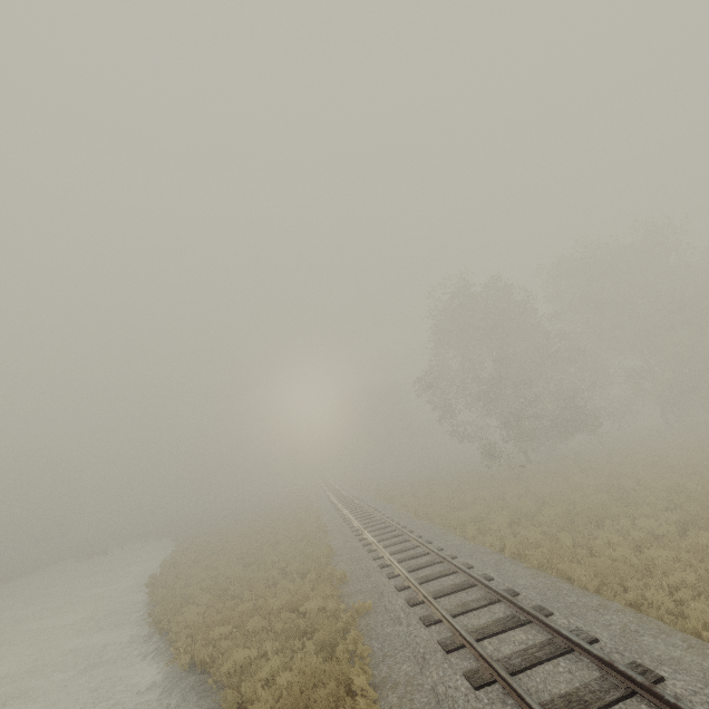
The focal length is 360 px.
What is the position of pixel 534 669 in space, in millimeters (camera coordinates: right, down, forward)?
(3105, 5443, 6161)

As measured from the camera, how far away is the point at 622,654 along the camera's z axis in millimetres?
6016

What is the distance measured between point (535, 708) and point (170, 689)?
384 inches

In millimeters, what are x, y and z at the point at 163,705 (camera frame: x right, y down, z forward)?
(-4862, 8944, 9071)

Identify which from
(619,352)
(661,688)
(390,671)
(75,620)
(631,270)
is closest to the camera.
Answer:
(661,688)

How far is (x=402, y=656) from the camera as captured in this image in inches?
302

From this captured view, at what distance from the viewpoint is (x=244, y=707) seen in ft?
26.5

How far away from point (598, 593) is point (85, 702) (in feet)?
47.7

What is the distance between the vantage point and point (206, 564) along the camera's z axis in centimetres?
2109

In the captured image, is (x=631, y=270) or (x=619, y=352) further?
(x=619, y=352)

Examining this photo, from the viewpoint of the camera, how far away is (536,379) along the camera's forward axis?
3311 cm

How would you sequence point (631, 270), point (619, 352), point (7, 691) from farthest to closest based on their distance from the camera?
point (619, 352), point (631, 270), point (7, 691)

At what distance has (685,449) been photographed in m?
23.2

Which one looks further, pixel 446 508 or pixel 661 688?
pixel 446 508

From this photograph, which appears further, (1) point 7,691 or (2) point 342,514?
(2) point 342,514

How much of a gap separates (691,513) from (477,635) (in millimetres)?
10414
